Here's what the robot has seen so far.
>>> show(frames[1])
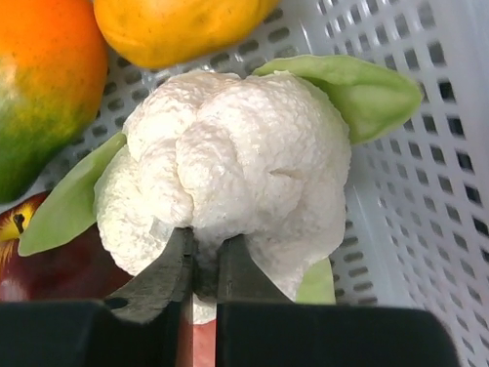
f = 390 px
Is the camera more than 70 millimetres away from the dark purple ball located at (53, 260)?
yes
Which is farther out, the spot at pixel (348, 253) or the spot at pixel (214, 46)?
the spot at pixel (348, 253)
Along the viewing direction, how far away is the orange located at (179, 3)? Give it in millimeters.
approximately 136 millimetres
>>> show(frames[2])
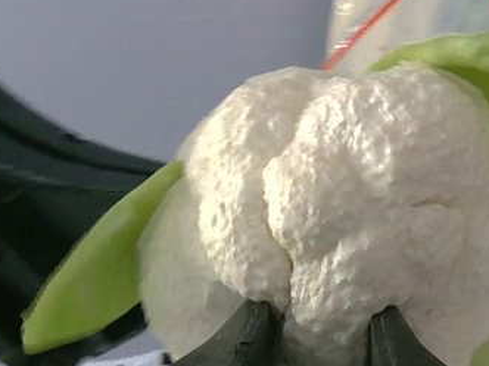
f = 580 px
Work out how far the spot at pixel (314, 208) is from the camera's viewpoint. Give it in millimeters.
approximately 121 millimetres
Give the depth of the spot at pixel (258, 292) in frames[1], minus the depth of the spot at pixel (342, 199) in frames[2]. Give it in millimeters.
-38 millimetres
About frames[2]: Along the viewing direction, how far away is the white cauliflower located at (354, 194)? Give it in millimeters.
approximately 121 millimetres
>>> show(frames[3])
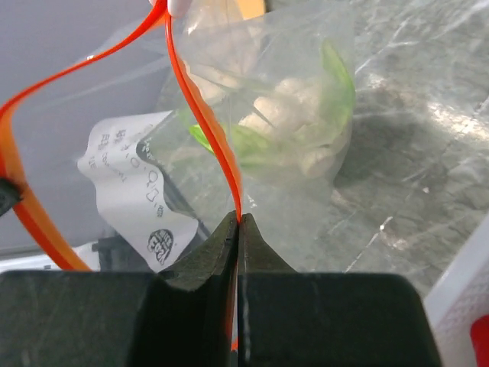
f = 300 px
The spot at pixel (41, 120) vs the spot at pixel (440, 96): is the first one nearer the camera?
no
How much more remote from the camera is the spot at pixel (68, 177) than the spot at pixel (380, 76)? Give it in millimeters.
approximately 320 millimetres
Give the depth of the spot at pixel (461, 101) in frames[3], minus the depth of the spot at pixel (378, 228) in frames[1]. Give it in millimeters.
75 millimetres
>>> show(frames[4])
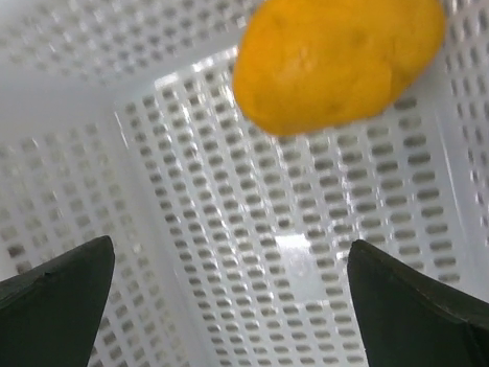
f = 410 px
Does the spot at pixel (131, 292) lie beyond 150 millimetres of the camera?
yes
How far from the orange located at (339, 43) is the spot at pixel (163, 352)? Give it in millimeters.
approximately 228 millimetres
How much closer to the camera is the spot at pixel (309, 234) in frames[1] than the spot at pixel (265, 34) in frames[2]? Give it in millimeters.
550 millimetres
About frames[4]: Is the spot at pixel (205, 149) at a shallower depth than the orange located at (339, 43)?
no
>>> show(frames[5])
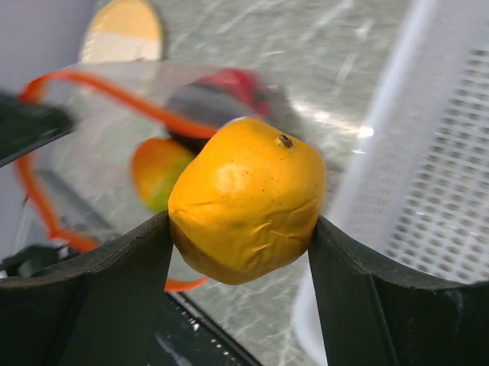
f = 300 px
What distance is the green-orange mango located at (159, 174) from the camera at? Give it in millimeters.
approximately 253 millimetres
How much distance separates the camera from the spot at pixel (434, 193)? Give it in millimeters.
approximately 292 millimetres
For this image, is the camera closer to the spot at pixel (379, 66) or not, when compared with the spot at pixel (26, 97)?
no
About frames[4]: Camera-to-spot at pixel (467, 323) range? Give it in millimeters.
approximately 74 millimetres
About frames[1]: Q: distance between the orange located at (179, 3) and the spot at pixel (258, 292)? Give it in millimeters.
approximately 106 millimetres
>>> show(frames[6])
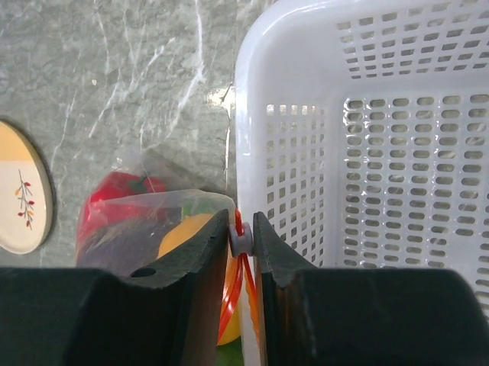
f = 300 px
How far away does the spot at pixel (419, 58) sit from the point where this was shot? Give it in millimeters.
approximately 179 millimetres
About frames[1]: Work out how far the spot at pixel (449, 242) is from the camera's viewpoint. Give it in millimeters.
approximately 132 millimetres
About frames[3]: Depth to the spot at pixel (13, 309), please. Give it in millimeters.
approximately 31 millimetres
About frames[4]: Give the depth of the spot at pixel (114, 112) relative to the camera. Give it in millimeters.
approximately 266 millimetres
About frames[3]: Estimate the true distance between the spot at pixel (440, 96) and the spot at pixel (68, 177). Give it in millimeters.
approximately 679 millimetres
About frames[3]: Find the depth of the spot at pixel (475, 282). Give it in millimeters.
approximately 189 millimetres
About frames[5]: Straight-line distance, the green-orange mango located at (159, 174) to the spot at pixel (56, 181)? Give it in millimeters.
approximately 501 millimetres
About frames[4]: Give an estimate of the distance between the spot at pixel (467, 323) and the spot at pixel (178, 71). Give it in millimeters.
approximately 211 millimetres
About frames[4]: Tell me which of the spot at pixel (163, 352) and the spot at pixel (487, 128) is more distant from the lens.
the spot at pixel (163, 352)
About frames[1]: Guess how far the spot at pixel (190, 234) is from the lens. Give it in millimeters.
approximately 126 millimetres
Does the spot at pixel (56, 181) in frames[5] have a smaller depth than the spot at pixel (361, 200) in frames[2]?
no
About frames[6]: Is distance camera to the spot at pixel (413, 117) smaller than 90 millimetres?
no
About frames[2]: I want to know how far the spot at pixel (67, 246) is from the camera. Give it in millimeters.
approximately 204 millimetres
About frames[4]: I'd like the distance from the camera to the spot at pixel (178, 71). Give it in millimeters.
approximately 246 millimetres
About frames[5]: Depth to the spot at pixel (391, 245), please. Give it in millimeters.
approximately 309 millimetres
